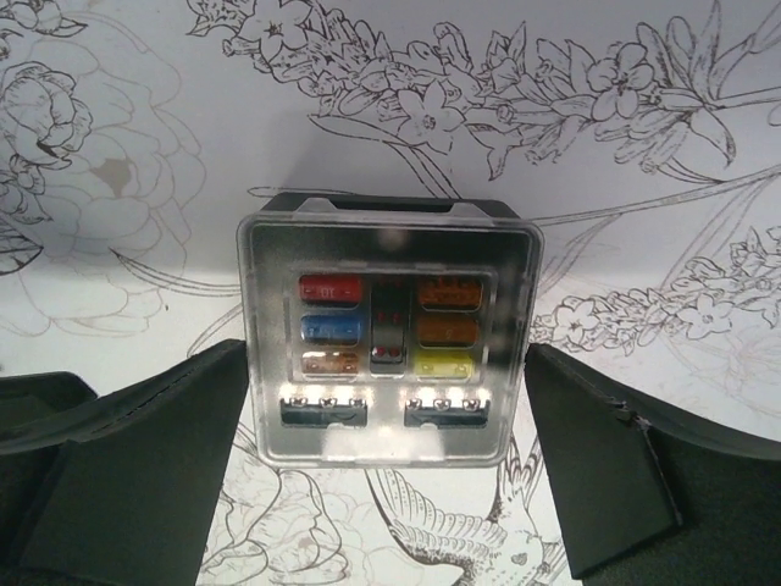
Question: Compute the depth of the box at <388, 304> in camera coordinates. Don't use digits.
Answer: Fourteen centimetres.

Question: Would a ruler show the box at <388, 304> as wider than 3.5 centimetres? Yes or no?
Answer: Yes.

